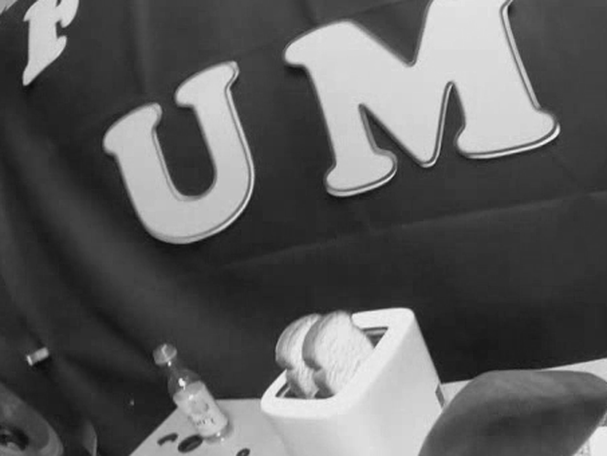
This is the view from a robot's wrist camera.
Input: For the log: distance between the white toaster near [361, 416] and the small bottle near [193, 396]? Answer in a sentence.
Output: The distance is about 14.5 inches.
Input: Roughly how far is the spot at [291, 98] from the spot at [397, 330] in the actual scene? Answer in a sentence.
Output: It's about 18.6 inches.
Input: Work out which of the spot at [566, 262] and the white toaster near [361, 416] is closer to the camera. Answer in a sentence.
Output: That would be the white toaster near [361, 416].
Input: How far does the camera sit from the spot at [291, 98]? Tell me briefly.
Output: Maybe 28.2 inches.
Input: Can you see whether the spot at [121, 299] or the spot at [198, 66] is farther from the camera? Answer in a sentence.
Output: The spot at [121, 299] is farther.
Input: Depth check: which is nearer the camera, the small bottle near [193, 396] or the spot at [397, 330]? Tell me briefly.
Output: Going with the spot at [397, 330].
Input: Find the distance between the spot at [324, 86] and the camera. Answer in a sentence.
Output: It's roughly 27.1 inches from the lens.
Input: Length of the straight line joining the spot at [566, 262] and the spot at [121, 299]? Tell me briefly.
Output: Approximately 35.5 inches.
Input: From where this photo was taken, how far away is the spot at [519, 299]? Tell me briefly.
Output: Around 24.7 inches.
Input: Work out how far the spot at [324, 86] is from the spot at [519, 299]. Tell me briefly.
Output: 20.5 inches or so.
